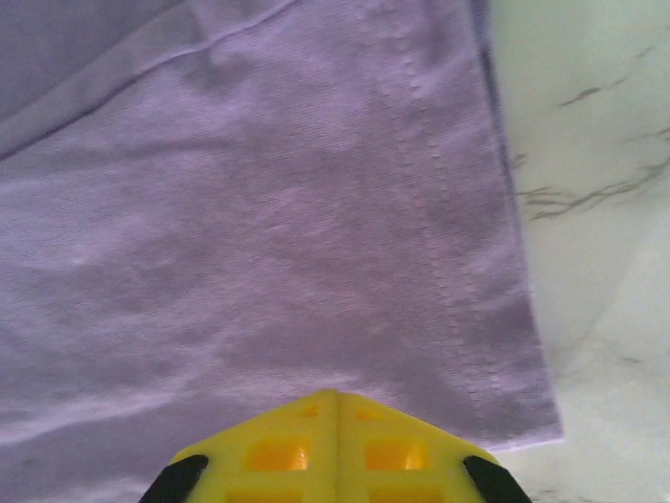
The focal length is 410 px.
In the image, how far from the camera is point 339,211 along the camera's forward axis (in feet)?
0.35

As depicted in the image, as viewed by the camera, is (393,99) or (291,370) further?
(291,370)

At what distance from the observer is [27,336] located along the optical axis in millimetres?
121

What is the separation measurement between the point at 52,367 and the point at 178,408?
1.57 inches

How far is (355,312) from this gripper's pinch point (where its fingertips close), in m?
0.03

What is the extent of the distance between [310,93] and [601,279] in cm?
9.1

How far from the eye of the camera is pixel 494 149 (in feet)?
0.33

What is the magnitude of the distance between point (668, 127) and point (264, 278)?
10.7cm

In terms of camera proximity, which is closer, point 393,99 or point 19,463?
point 393,99

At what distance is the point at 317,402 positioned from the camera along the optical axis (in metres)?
0.08

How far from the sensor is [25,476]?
0.458 ft

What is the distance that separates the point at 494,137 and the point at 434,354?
61mm

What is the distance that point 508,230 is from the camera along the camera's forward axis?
107 millimetres

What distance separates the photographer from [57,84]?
0.10 m

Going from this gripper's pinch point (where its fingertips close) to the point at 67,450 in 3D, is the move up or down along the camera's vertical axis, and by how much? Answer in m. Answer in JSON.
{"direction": "down", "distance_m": 0.029}

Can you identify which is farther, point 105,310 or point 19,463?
point 19,463

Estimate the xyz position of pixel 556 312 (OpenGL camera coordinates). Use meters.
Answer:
(0.062, -0.016, -0.114)

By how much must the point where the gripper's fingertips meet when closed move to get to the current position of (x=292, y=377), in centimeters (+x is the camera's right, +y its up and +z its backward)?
(-1.3, -0.1, -3.0)

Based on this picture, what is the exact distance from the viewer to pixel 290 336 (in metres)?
0.12

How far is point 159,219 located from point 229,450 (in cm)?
6.6

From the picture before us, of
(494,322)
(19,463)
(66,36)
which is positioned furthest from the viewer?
(19,463)

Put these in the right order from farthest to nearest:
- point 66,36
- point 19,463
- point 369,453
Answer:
point 19,463
point 66,36
point 369,453

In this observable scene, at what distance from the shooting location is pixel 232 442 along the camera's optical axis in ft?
0.22

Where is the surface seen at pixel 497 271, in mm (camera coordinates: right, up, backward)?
(44, -5, -111)

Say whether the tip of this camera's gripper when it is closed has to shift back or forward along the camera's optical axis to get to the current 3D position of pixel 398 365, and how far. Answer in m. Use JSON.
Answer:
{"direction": "forward", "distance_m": 0.028}

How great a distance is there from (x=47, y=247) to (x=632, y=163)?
0.15 meters

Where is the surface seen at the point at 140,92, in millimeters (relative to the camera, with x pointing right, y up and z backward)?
(-47, 39, -98)
